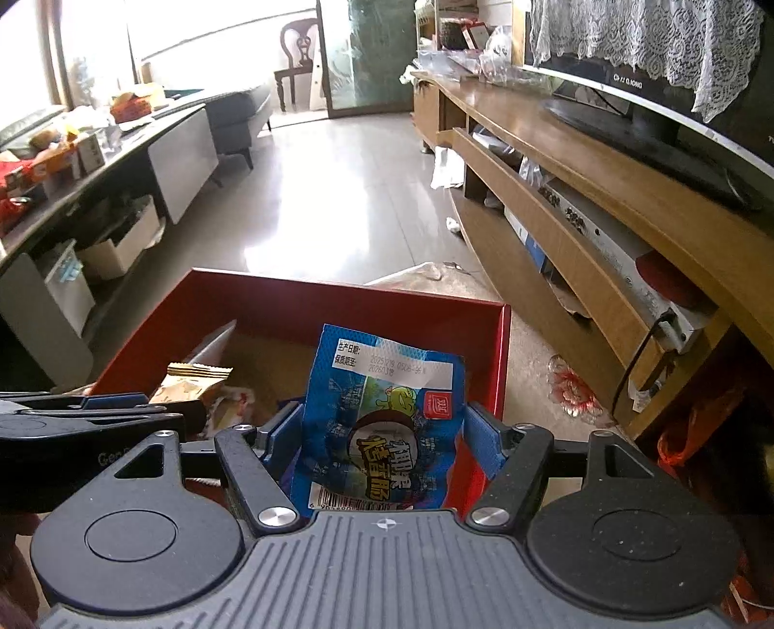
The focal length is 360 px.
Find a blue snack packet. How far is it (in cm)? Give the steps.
Position in the image: (382, 415)
Opposite edges: (303, 417), (455, 446)
Apparent span = √((455 - 303)² + (446 - 417)²) = 155 px
Actual span ≈ 5.6 cm
Distance = focal length · actual span / apparent span = 360 · 5.6 / 155 = 13.0 cm
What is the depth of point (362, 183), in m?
1.234
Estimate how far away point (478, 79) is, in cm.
85.2
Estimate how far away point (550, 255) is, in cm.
40.7
